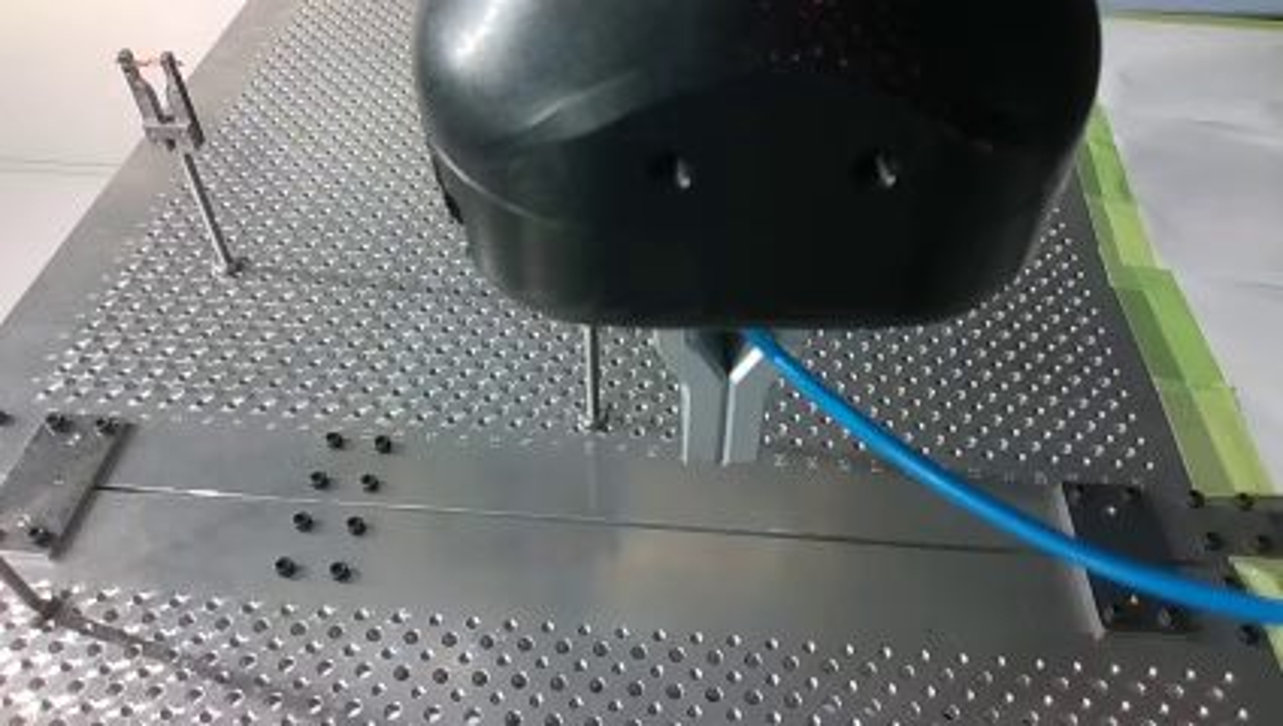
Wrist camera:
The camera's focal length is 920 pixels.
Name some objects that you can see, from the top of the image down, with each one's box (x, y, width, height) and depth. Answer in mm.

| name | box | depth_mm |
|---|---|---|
| green tape | [1077, 106, 197, 390] | 589 |
| metal post | [179, 151, 60, 124] | 667 |
| metal post | [581, 324, 24, 106] | 588 |

